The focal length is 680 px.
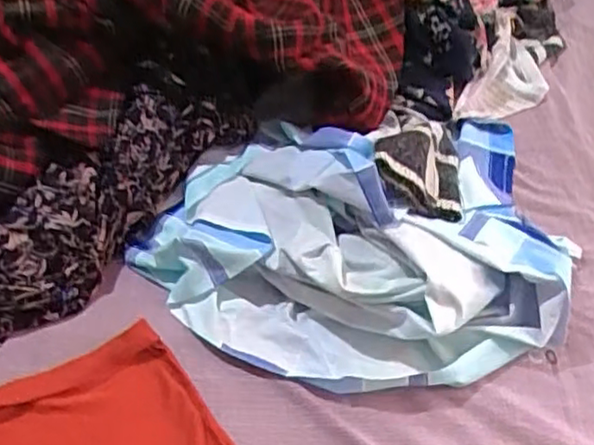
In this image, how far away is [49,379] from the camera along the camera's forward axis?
559 millimetres

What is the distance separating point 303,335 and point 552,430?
221 mm

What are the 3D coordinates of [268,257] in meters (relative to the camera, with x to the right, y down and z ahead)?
(-0.027, 0.033, 0.635)

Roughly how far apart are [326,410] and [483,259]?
0.20 metres

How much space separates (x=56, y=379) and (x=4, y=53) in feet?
1.10

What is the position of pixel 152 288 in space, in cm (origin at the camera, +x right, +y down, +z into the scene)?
(-13.9, 6.3, 65.1)

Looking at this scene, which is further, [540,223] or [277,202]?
[540,223]

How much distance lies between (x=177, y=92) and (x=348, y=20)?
241mm

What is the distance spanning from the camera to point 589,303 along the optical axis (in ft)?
2.20

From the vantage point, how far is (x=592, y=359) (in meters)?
0.63

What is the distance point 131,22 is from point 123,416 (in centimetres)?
41.1

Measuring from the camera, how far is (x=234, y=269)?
625 mm

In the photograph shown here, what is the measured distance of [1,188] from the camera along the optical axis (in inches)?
25.41

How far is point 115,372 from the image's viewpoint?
0.58 metres

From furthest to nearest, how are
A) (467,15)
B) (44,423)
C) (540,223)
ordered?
(467,15) → (540,223) → (44,423)

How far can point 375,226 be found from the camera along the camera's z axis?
629 mm

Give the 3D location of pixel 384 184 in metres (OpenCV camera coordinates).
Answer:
(0.081, -0.036, 0.635)

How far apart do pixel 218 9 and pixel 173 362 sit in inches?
14.28

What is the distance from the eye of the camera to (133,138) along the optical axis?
70.0cm

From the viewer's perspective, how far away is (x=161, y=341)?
594mm

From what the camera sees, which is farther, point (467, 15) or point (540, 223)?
point (467, 15)

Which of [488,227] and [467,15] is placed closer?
[488,227]

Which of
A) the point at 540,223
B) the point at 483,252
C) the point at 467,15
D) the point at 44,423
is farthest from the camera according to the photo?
the point at 467,15
